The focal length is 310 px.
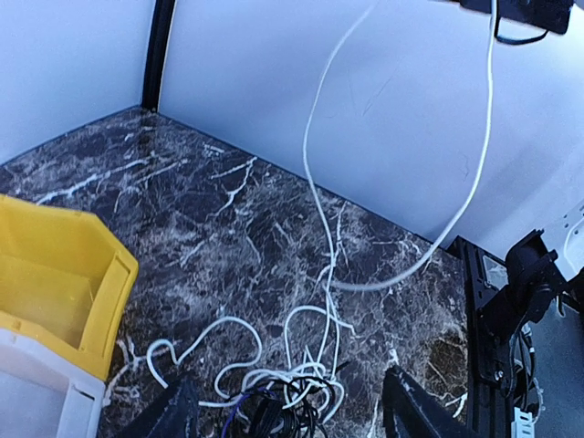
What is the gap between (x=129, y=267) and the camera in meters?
0.256

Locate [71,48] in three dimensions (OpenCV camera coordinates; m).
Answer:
(-0.360, -0.290, 0.389)

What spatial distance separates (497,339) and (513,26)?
0.470 m

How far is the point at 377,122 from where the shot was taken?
1.663ft

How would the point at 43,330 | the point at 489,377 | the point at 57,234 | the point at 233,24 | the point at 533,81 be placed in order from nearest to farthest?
the point at 43,330 → the point at 57,234 → the point at 489,377 → the point at 533,81 → the point at 233,24

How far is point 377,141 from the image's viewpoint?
52.5 cm

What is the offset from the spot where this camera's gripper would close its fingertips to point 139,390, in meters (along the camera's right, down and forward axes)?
(-0.120, 0.083, 0.117)

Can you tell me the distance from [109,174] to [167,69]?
0.339 metres

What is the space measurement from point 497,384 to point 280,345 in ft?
0.930

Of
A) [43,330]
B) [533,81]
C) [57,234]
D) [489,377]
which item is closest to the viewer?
[43,330]

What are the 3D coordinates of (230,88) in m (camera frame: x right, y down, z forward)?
(-0.107, -0.261, 0.576)

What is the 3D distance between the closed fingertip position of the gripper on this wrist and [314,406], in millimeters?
188

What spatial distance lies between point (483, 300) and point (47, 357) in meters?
0.527

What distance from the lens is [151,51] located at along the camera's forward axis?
1.852ft

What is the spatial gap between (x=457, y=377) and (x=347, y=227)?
262 mm

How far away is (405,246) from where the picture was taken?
468 millimetres

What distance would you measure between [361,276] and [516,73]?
40.9cm

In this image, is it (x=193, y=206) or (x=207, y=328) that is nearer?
(x=207, y=328)

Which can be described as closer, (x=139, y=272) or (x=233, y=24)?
(x=139, y=272)

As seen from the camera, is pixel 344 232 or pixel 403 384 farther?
pixel 344 232

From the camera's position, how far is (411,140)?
0.500 meters

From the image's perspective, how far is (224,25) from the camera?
510mm

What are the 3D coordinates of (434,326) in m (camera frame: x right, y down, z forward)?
(0.193, 0.135, 0.354)

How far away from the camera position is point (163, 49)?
0.574m

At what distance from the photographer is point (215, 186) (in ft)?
1.457

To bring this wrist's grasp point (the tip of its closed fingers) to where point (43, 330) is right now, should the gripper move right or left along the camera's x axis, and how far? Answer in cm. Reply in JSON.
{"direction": "left", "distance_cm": 15.5}

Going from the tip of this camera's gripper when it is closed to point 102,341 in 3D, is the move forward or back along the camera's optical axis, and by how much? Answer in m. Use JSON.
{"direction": "forward", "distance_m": 0.103}
